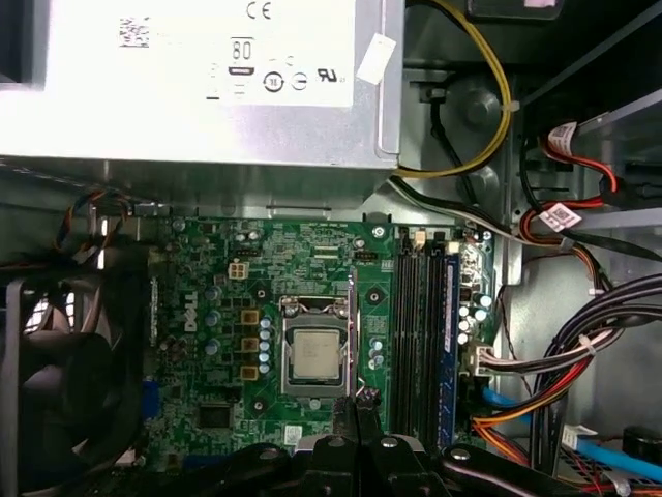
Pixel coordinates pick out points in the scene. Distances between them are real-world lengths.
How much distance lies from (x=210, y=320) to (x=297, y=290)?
0.059 metres

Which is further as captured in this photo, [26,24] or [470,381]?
[470,381]

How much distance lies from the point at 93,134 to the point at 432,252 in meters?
0.197

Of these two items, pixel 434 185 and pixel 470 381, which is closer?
pixel 470 381

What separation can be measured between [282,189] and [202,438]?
184 mm

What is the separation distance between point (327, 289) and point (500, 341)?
0.129 metres

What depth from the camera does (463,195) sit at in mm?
285

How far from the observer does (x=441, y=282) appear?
0.882 ft

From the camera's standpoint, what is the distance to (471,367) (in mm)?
261

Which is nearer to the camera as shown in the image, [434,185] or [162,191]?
[162,191]

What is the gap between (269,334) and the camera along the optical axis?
0.890ft

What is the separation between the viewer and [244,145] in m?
0.131

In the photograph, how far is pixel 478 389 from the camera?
255 mm

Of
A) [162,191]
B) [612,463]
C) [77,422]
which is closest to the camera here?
[77,422]

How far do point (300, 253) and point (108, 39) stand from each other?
0.551 ft

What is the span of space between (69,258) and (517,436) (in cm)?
29.7

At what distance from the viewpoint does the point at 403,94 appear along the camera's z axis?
0.285 metres

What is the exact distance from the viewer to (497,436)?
0.797 ft

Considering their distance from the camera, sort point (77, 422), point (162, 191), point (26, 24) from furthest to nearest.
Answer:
point (162, 191), point (77, 422), point (26, 24)

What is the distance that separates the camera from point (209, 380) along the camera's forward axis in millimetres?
274

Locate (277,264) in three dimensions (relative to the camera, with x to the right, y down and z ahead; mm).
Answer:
(-34, 7, 273)

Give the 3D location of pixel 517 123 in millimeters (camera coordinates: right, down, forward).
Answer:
(130, -90, 280)

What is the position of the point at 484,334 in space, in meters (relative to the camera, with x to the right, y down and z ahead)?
(0.103, 0.054, 0.272)
